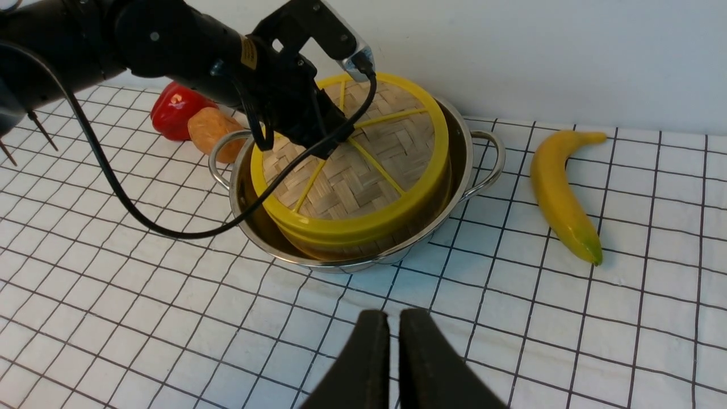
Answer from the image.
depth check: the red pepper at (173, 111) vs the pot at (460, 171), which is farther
red pepper
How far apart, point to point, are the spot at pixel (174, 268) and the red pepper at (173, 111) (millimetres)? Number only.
237
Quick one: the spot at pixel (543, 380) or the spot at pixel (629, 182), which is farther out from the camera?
spot at pixel (629, 182)
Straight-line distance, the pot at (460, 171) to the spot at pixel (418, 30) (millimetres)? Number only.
188
